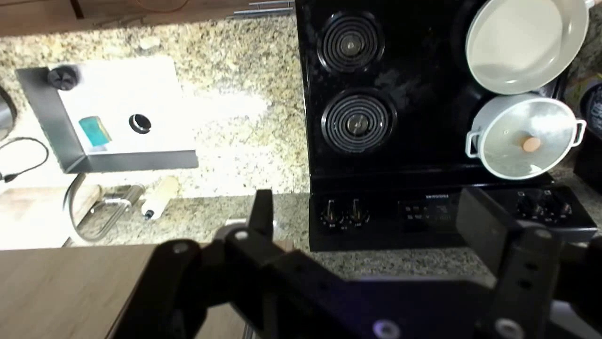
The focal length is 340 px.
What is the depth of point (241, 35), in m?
0.990
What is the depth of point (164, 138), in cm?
127.7
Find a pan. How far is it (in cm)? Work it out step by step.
Pixel: (521, 43)
Opposite edges: (465, 47), (580, 47)
Apparent span = 580 - 465 = 115 px
Real span ≈ 29.2 cm
Distance = focal length × real span / apparent span = 340 × 29.2 / 115 = 86.3 cm
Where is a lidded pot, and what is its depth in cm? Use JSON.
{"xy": [526, 136], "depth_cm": 96.4}
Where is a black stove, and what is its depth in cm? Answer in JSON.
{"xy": [423, 71], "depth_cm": 99.1}
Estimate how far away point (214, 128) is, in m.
1.150
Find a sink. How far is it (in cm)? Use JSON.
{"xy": [141, 159], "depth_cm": 130.1}
